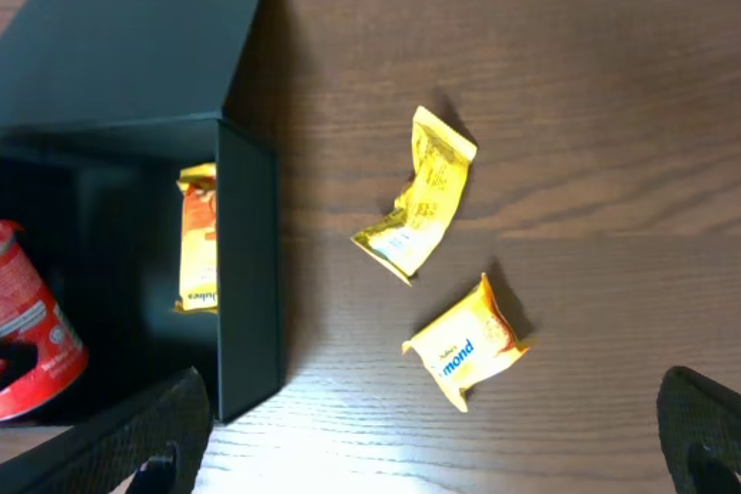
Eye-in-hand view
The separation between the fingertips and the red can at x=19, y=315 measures 308mm.
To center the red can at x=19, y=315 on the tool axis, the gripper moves 248mm left and 89mm down.
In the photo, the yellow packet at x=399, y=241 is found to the left of the gripper.
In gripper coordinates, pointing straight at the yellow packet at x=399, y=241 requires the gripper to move down.
